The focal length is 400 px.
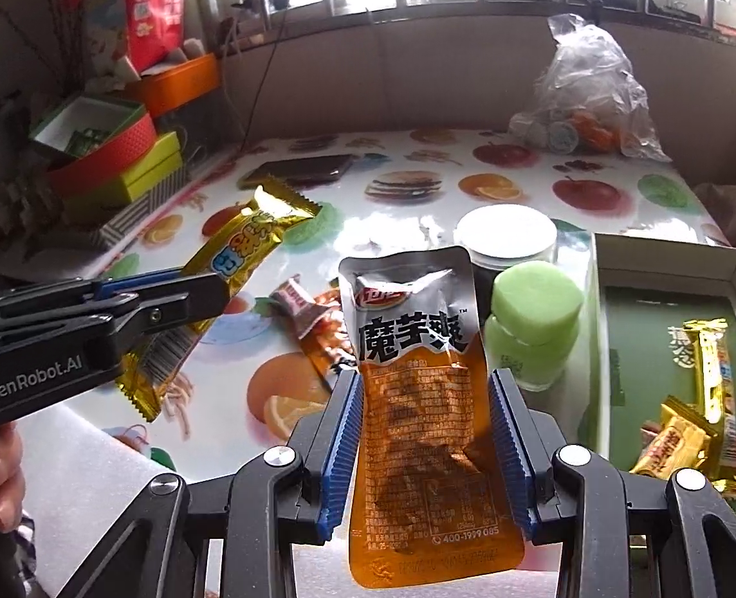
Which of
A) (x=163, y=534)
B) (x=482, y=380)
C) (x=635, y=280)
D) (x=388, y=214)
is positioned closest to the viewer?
(x=163, y=534)

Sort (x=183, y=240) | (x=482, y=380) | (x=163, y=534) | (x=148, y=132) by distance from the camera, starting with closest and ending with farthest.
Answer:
(x=163, y=534), (x=482, y=380), (x=183, y=240), (x=148, y=132)

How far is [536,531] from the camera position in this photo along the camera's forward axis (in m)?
0.063

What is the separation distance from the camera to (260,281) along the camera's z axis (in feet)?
1.218

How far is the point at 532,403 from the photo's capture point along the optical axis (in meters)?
0.222

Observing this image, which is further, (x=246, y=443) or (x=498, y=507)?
(x=246, y=443)

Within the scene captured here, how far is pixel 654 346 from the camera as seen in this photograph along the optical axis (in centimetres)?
22.3

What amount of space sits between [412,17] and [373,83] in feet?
0.469

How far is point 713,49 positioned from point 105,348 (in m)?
0.825

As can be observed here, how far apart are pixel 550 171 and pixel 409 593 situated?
1.572 feet

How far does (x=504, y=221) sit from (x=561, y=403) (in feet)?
0.442

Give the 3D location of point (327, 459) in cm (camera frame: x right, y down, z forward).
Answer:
(-1.0, 3.6, 8.3)

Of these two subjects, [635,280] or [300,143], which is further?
[300,143]

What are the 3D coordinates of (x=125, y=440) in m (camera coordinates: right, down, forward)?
(-0.192, 0.111, 0.254)

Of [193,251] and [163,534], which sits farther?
[193,251]

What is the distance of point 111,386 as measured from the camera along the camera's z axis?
299 mm

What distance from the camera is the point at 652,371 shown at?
0.209m

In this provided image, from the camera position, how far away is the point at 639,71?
0.462 metres

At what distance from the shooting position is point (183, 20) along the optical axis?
0.615 m

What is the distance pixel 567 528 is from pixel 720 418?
17.7 centimetres

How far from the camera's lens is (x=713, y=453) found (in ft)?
0.451

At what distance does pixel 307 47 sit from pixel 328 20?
6.5cm

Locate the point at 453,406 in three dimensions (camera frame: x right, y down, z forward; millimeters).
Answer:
(26, 34, 119)
